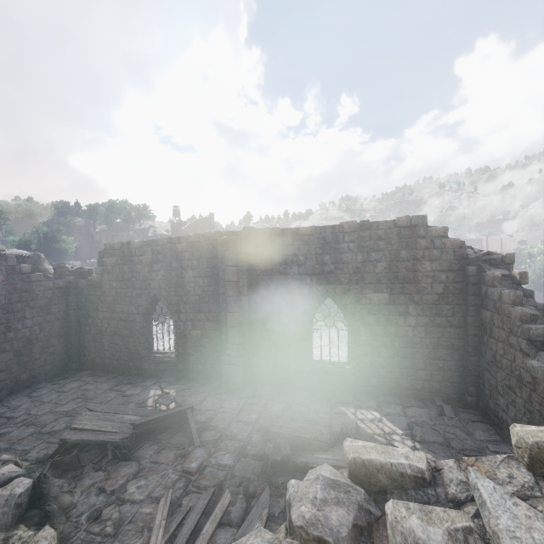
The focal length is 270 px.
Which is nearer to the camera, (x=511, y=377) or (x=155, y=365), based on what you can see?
(x=511, y=377)

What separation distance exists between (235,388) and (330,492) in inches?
415

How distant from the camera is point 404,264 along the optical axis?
10367mm

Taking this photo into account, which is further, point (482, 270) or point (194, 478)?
point (482, 270)

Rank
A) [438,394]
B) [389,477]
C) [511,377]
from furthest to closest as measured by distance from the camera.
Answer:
[438,394] → [511,377] → [389,477]

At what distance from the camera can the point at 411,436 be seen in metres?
8.31

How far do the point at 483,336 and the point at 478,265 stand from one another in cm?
242

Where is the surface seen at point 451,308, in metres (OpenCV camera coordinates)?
(6.64, 1.33, 10.05)

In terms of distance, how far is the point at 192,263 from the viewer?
41.8 ft

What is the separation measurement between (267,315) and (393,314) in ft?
16.9

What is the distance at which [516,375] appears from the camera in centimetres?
739

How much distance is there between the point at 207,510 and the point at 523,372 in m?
8.51

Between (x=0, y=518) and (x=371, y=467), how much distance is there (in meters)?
7.90

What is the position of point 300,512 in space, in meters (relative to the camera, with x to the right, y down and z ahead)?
(0.20, 1.68, 1.91)

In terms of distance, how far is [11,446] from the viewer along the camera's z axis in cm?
877

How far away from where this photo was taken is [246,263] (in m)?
11.8

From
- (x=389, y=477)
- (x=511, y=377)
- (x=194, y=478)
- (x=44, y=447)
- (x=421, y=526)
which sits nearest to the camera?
(x=421, y=526)

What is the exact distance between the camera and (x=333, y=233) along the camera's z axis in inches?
432

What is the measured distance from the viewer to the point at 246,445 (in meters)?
8.21

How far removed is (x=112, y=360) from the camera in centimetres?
1434

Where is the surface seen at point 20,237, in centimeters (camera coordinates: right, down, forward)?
(-5180, -710, 5609)

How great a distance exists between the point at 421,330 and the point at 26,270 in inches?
690

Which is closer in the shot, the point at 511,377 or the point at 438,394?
the point at 511,377
